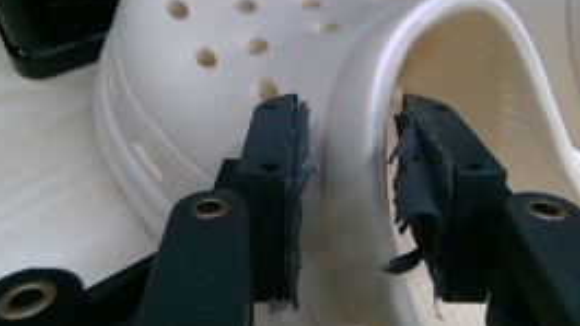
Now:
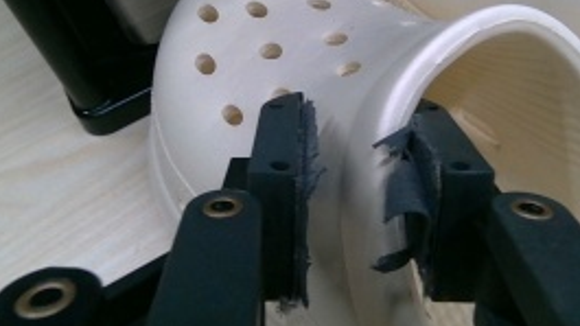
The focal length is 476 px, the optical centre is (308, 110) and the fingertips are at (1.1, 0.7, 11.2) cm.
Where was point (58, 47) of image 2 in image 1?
out of view
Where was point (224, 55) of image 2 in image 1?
[197, 3]
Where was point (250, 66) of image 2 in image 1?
[225, 16]
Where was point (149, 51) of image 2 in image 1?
out of view
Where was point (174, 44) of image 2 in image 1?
out of view
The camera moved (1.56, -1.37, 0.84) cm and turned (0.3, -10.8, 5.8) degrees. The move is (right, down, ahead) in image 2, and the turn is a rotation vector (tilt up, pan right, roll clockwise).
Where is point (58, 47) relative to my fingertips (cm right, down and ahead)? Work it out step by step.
Match in image 1: out of view, so can't triangulate
Depth: about 18.6 cm
Right of the camera = (x - centre x) * depth / focal length = (58 - 308) * 18.6 / 476 = -9.8 cm
Down from the camera = (y - centre y) * depth / focal length = (47 - 110) * 18.6 / 476 = -2.5 cm
Offset = (right, down, depth) - fingertips = (-9.8, -2.5, 18.6) - (1.1, 0.7, 11.2) = (-10.9, -3.2, 7.4) cm
If I closed now, would that point be between the fingertips? no
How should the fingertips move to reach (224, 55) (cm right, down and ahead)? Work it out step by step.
Match in image 1: (197, 3)
Lens distortion: small
Without the rotation = (197, 3) rotated by (-0.3, 10.8, -5.8) degrees = (279, 15)
Parallax in x = 279 - 224 = 55 px
Pixels from centre = 279 - 308 = -29 px
Depth = (focal length * move right - pixels from centre * move ahead) / parallax = (476 * 1.56 - (-29) * 0.84) / 55 = (742.56 - (-24.36)) / 55 = 766.92 / 55 = 13.9 cm
Right of the camera = (x - centre x) * depth / focal length = (224 - 308) * 13.9 / 476 = -2.5 cm
Down from the camera = (y - centre y) * depth / focal length = (55 - 110) * 13.9 / 476 = -1.6 cm
Offset = (right, down, depth) - fingertips = (-2.5, -1.6, 13.9) - (1.1, 0.7, 11.2) = (-3.6, -2.3, 2.7) cm
If I closed now, would that point be between the fingertips? no
